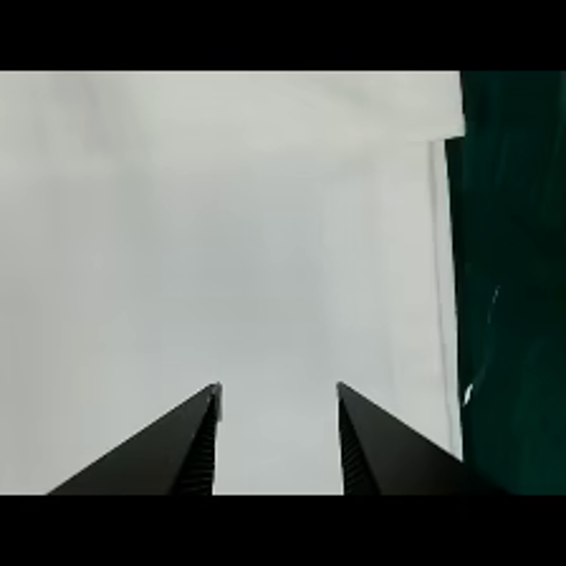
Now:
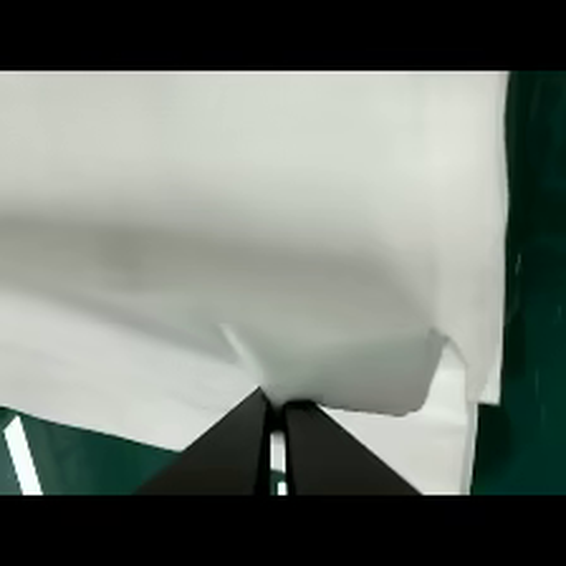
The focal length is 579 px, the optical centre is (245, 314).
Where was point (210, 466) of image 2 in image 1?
on the gripper
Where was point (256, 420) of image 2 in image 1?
on the gripper
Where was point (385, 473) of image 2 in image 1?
on the gripper
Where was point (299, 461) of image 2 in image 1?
on the gripper
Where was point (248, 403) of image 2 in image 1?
on the gripper
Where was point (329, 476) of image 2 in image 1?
on the gripper
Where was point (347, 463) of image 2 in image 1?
on the gripper
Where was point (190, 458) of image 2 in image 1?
on the gripper
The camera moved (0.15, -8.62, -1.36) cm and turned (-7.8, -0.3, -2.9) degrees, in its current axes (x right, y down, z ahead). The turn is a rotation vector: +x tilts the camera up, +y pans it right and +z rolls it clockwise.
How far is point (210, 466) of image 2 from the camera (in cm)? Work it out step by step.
Match in image 1: it moves with the camera, so can't triangulate
Estimated depth ≈ 11.4 cm
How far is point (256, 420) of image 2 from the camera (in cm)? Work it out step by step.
Match in image 1: it moves with the camera, so can't triangulate
Estimated depth ≈ 13.8 cm
